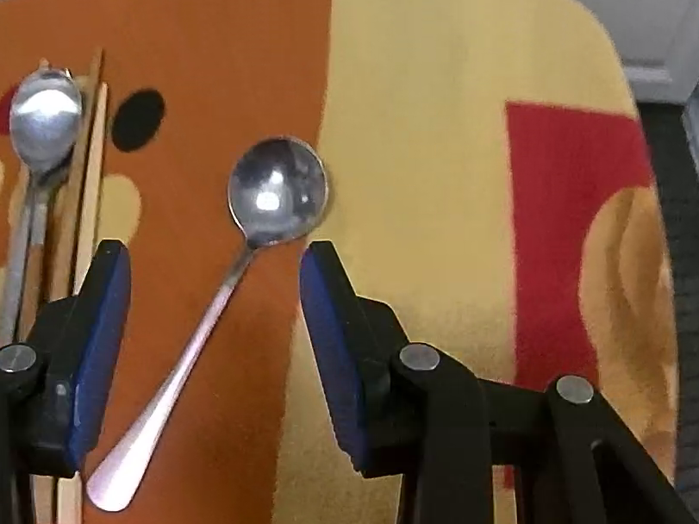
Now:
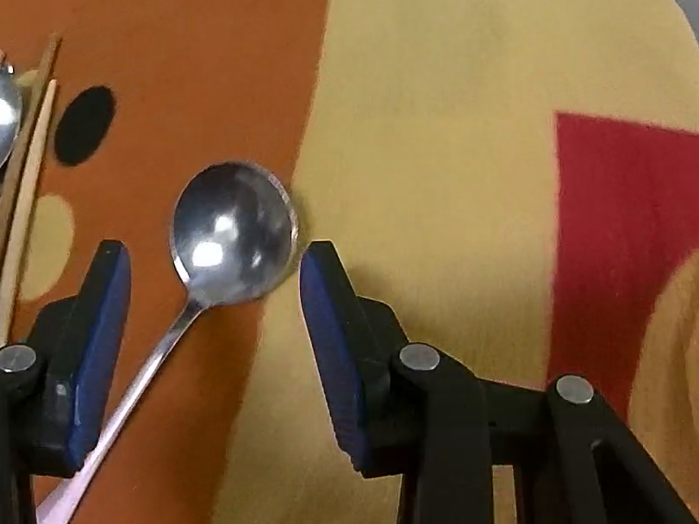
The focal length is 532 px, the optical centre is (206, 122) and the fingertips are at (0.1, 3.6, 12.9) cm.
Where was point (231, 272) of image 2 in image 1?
[286, 214]
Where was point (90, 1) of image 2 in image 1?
[127, 20]
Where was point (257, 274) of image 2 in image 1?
[305, 216]
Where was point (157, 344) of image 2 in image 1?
[221, 283]
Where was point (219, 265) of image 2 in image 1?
[276, 209]
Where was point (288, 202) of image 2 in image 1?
[322, 167]
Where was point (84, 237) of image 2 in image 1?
[150, 208]
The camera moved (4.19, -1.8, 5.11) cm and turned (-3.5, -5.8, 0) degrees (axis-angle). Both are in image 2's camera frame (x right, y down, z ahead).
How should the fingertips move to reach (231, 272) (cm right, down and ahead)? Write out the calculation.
In image 1: (286, 214)
Lens distortion: small
Without the rotation = (286, 214) rotated by (3.5, 5.8, 0) degrees = (341, 182)
Shift in x = 341 - 231 = 110 px
Pixels from centre = 341 - 206 = 135 px
Depth = (focal length · move right - pixels from centre · move ahead) / shift = (532 · 4.19 - 135 · 5.11) / 110 = (2229.08 - 689.85) / 110 = 1539.23 / 110 = 14.0 cm
Right of the camera ≈ 0.7 cm
Down from the camera ≈ 4.1 cm
From the fingertips = (right, down, depth) - fingertips = (0.7, 4.1, 14.0) - (0.1, 3.6, 12.9) = (0.6, 0.5, 1.1) cm
Between the fingers? maybe
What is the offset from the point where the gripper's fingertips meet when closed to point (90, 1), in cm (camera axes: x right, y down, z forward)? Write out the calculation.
In image 1: (127, 20)
Lens distortion: small
Without the rotation = (127, 20) rotated by (3.5, 5.8, 0) degrees = (181, -13)
Shift in x = 181 - 90 = 91 px
Pixels from centre = 181 - 206 = -25 px
Depth = (focal length · move right - pixels from centre · move ahead) / shift = (532 · 4.19 - (-25) · 5.11) / 91 = (2229.08 - (-127.75)) / 91 = 2356.83 / 91 = 25.9 cm
Right of the camera ≈ -5.8 cm
Down from the camera ≈ -6.1 cm
From the fingertips = (right, down, depth) - fingertips = (-5.8, -6.1, 25.9) - (0.1, 3.6, 12.9) = (-5.9, -9.7, 13.0) cm
Between the fingers? no
